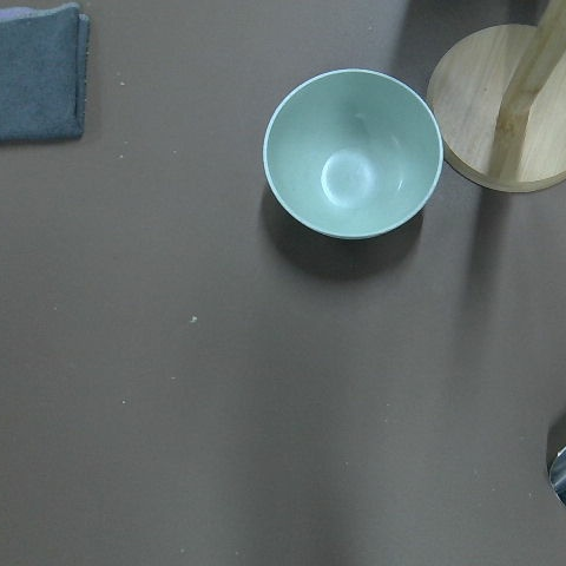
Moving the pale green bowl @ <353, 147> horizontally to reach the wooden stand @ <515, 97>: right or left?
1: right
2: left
1
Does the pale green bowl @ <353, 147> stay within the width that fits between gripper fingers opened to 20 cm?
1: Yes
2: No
1
